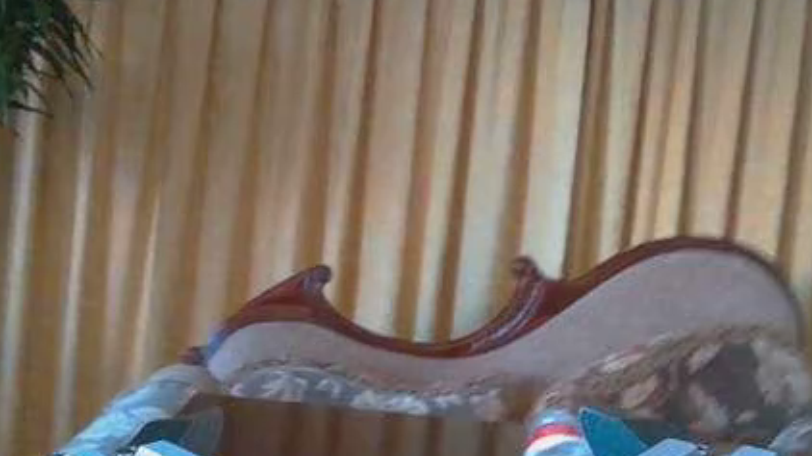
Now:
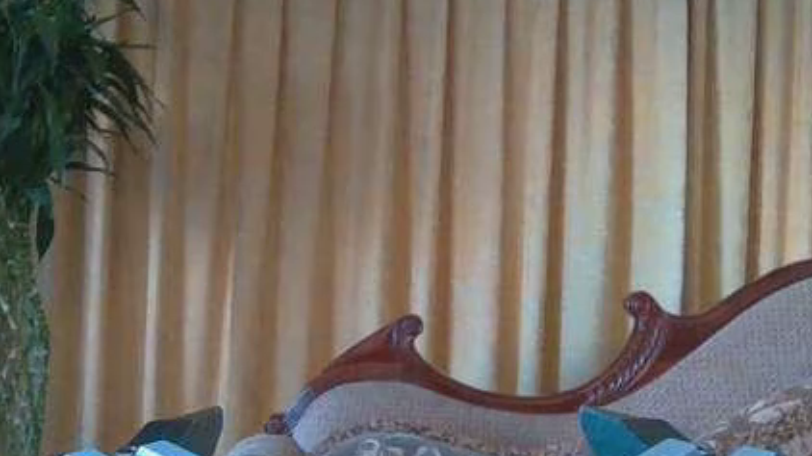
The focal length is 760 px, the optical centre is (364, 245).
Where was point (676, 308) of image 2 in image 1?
[557, 273]
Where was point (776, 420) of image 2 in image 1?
[623, 369]
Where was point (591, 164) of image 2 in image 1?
[494, 140]
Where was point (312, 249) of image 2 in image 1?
[234, 199]
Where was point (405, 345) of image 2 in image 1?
[314, 291]
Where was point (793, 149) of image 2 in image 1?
[670, 140]
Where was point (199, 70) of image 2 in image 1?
[135, 19]
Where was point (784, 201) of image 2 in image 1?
[658, 185]
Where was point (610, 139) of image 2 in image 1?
[513, 118]
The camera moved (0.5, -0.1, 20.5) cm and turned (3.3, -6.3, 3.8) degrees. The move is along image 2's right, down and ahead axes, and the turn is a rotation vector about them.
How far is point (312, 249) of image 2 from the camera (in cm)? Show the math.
In image 1: (234, 199)
Lens distortion: small
Corrected for the turn = (234, 199) rotated by (-3.3, 6.3, -3.8) degrees = (318, 249)
Parallax in x = 318 − 312 = 6 px, too small to triangulate
Estimated depth ≈ 243.2 cm
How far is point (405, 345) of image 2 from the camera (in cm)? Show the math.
In image 1: (314, 291)
Lens distortion: small
Corrected for the turn = (314, 291) rotated by (-3.3, 6.3, -3.8) degrees = (402, 336)
Parallax in y = 336 − 345 = -9 px, too small to triangulate
Estimated depth ≈ 187.2 cm
